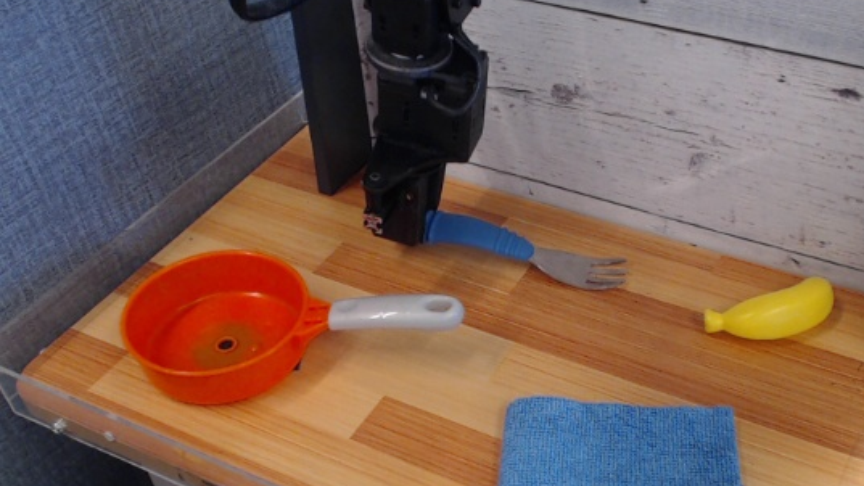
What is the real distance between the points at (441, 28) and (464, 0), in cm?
1.6
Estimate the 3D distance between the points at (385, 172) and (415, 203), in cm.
3.1
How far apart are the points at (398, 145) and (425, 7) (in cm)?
7.4
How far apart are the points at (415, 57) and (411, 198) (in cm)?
7.2
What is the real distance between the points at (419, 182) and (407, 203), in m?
0.01
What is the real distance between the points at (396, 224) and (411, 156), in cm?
5.3
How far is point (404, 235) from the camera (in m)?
0.52
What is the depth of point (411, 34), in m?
0.43
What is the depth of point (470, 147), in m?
0.48
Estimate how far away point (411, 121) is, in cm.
46.8
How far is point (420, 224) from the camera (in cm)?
51.1
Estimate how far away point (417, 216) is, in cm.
49.8
